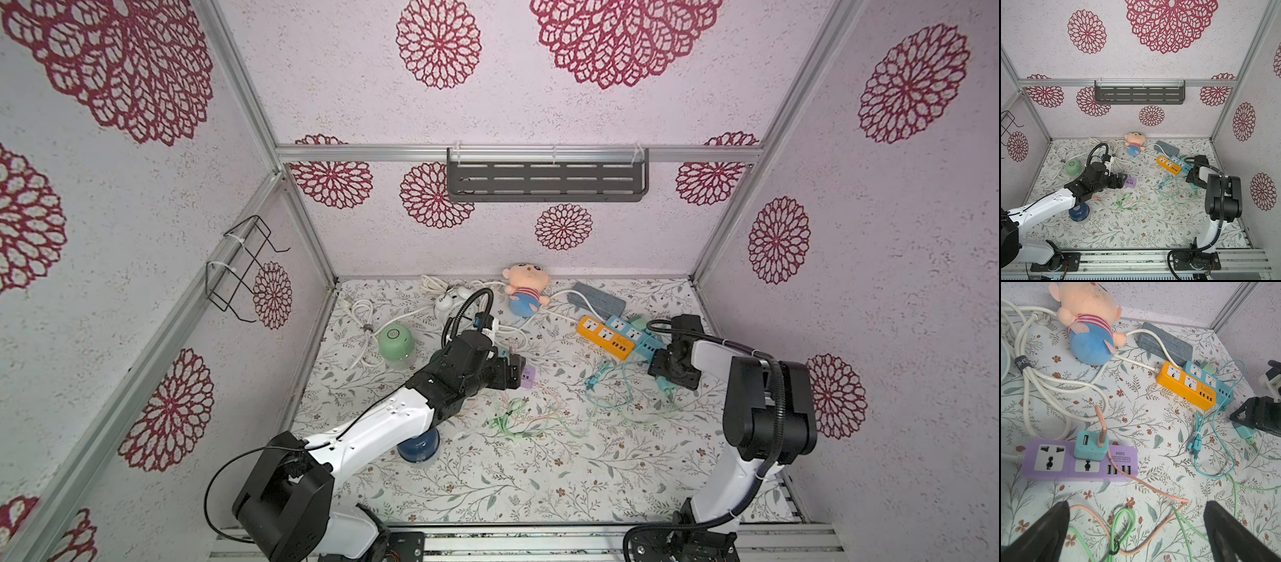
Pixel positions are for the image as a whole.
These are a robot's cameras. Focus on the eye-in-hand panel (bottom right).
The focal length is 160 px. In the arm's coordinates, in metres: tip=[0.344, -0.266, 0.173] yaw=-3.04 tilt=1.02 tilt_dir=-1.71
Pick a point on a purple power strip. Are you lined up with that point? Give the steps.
Purple power strip: pixel (1078, 461)
Spot straight below the gripper: (1100, 511)
Error right in the image ≈ -0.043 m
Error up in the image ≈ 0.058 m
Image right, in the arm's axes = (cos(yaw), sin(yaw)) = (cos(-3.04), sin(-3.04)) = (-0.995, -0.101)
Image up, in the arm's axes = (-sin(yaw), cos(yaw)) = (0.101, -0.995)
Move = error right · image right + error up · image up = -0.043 · (-0.995, -0.101) + 0.058 · (0.101, -0.995) = (0.049, -0.053) m
Goal = tip + move = (0.344, -0.266) + (0.049, -0.053) = (0.393, -0.319) m
Length of the move = √(0.049² + (-0.053)²) = 0.072 m
Lined up (within 0.02 m)? 0.072 ≥ 0.02, so no
